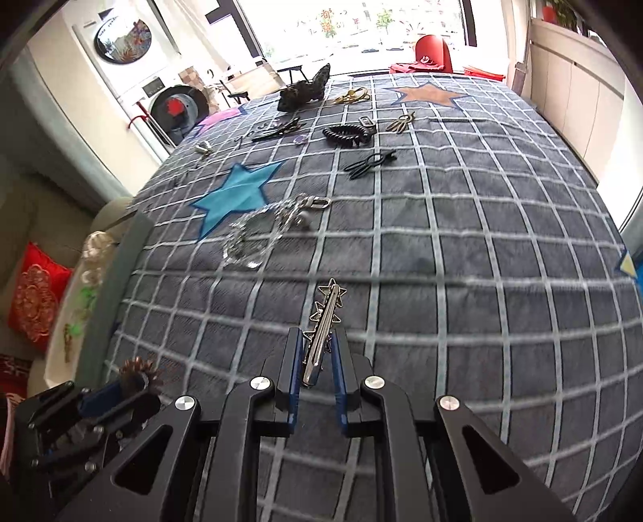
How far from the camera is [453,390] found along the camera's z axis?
10.8cm

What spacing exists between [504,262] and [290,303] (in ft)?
0.50

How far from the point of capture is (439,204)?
0.565 feet

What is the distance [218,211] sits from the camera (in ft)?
0.83

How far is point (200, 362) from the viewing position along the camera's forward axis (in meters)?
0.16

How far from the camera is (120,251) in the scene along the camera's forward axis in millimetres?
237

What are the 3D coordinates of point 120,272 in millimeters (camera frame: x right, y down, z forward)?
(-239, -3, 236)

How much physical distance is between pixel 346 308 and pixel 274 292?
0.178 feet

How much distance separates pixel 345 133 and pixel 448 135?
0.12 m

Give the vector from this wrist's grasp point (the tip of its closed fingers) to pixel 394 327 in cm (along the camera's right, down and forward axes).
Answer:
(4.6, -0.5, 0.8)

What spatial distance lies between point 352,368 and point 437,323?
0.07 meters

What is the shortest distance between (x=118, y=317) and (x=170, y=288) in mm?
99

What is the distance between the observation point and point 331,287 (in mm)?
147

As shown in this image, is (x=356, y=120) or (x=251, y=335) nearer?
(x=251, y=335)

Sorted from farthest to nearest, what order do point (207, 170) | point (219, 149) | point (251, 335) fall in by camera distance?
point (219, 149), point (207, 170), point (251, 335)

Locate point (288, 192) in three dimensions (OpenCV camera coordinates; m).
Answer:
(-0.025, -0.080, 0.231)

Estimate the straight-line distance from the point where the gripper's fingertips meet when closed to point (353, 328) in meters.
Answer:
0.03

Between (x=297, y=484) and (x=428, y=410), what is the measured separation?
3.72 inches

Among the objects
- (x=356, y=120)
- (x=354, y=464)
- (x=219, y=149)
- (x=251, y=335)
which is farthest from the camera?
(x=219, y=149)

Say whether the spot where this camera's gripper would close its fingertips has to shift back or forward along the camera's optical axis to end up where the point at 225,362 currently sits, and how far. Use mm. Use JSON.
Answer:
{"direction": "forward", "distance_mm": 27}

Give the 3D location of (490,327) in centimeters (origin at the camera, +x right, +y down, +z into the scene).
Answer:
(10.4, 3.1, 11.8)

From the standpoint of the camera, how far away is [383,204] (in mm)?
188

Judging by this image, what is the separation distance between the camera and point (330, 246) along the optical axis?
18.1 centimetres

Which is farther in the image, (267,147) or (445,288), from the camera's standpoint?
(267,147)

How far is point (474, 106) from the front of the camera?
0.799 ft

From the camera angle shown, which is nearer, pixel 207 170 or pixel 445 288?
pixel 445 288

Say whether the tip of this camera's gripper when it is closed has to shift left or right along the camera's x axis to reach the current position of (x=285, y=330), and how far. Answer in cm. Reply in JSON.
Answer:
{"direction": "left", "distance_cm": 2.0}
